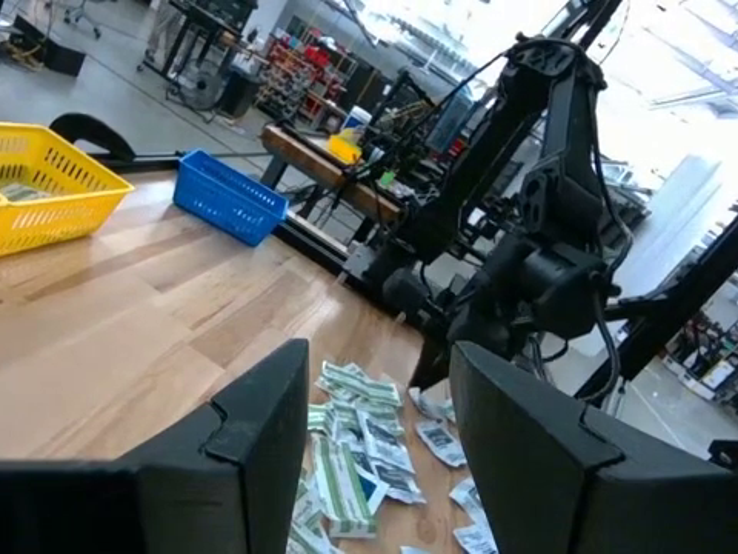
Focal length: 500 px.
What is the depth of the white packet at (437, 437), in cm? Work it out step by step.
True span ≈ 5.3 cm
Edges: (424, 421), (460, 465)
Apparent span = √((460 - 424)² + (465 - 421)²) = 57 px
Depth = focal length · true span / apparent span = 500 · 5.3 / 57 = 46.5 cm
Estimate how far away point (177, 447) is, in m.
0.06
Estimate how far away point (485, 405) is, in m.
0.09
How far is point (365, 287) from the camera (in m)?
0.74
